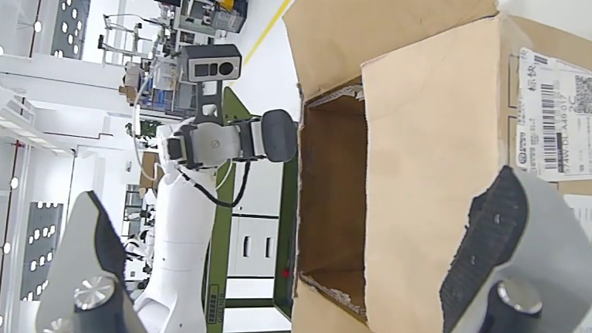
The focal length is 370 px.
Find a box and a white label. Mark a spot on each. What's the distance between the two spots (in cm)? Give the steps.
Box: pixel (417, 103), depth: about 27.2 cm
White label: pixel (575, 114), depth: about 23.5 cm
Gap in the image plane: about 9.8 cm
Depth gap = 27.2 - 23.5 = 3.7 cm
Straight-line distance = sqrt(gap in the image plane^2 + depth gap^2) = sqrt(9.8^2 + 3.7^2) = 10.5 cm
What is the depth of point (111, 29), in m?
5.784
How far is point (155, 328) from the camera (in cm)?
53.5
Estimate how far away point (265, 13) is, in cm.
355.2
